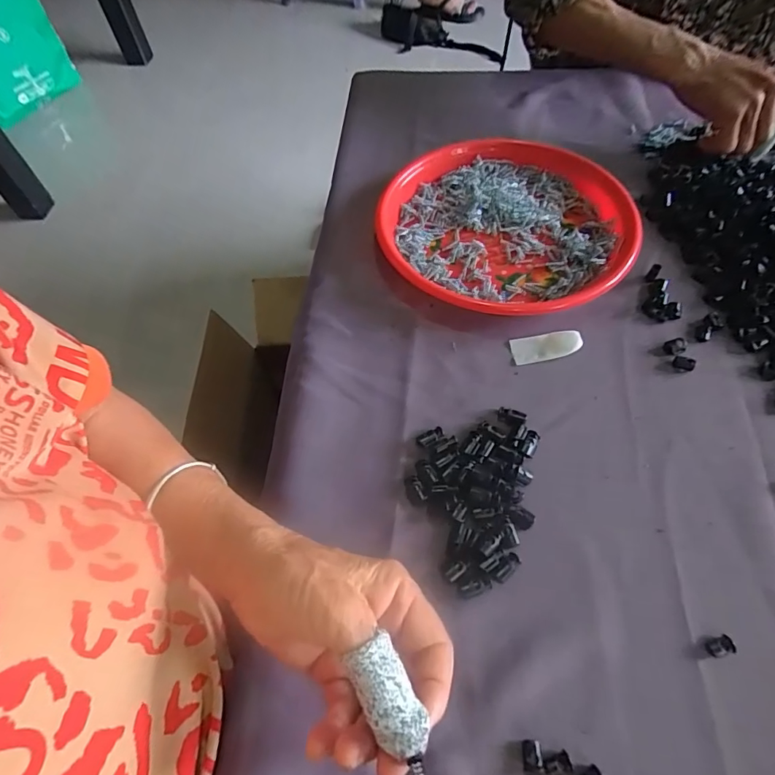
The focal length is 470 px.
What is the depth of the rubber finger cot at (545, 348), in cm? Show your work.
Edge pixels: (510, 354), (583, 340)
Actual size ≈ 6.2 cm
Size in pixels = √((583 − 510)² + (354 − 340)²) = 74 px
Depth = focal length × actual size / size in pixels = 470 × 6.2 / 74 = 39.4 cm
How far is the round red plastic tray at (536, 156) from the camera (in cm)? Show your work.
Edge pixels: (374, 229), (643, 229)
Actual size ≈ 26.2 cm
Size in pixels = 643 − 374 = 269 px
Depth = focal length × actual size / size in pixels = 470 × 26.2 / 269 = 45.8 cm
